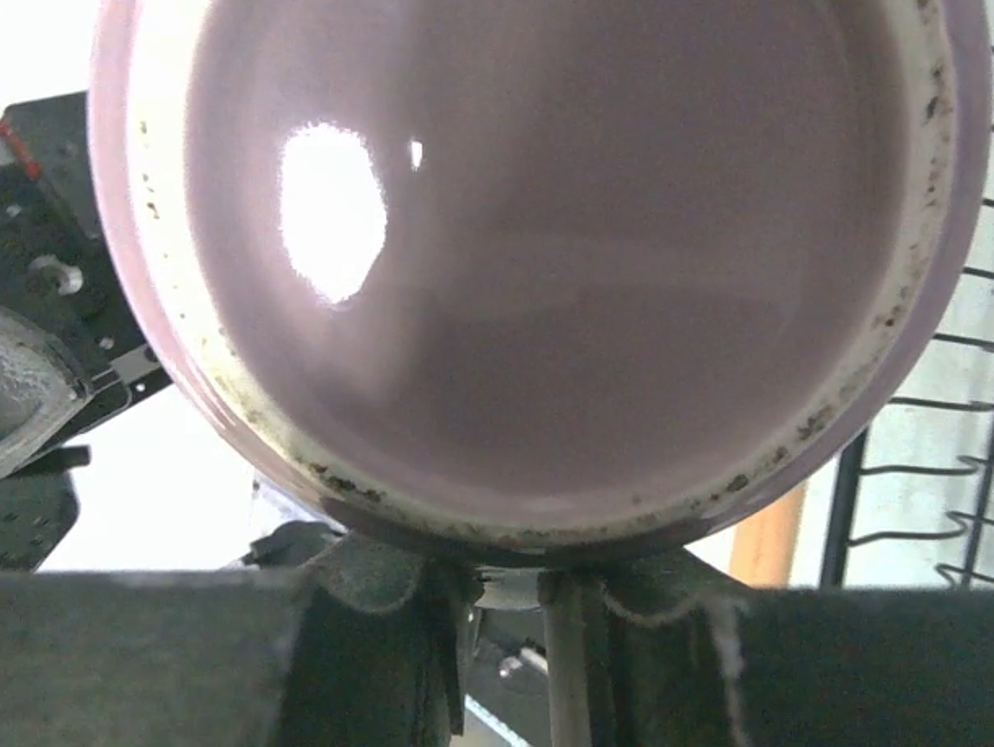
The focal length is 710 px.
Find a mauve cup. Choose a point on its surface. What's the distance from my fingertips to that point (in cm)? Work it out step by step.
Where the fingertips would meet: pixel (509, 436), depth ≈ 14.9 cm
Mauve cup: pixel (543, 212), depth ≈ 8.9 cm
Forward = object depth - fingertip depth = 8.9 - 14.9 = -6.0 cm
Right of the fingertips ≈ 0.5 cm
Down from the fingertips ≈ -3.5 cm
Straight-line distance = √(forward² + right² + down²) = √((-6.0)² + 0.5² + (-3.5)²) = 7.0 cm
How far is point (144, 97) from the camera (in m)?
0.079
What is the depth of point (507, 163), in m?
0.088
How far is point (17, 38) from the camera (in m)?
0.600
